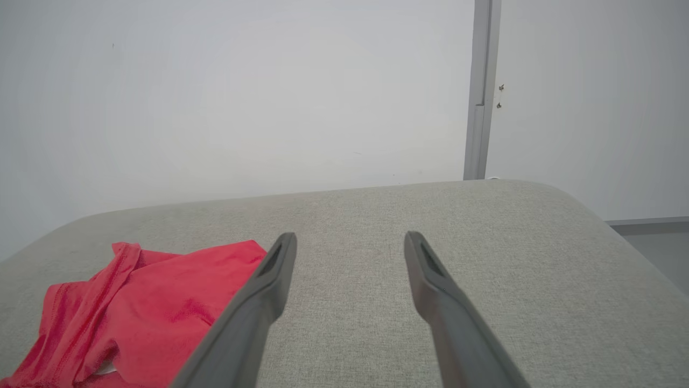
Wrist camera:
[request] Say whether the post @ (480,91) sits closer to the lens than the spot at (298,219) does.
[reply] no
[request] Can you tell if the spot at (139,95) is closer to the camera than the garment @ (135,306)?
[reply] no
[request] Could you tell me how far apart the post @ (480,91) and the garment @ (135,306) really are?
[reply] Looks like 70.9 cm.
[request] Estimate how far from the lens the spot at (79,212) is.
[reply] Around 82.7 cm.
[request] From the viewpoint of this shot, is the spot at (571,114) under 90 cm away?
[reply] yes
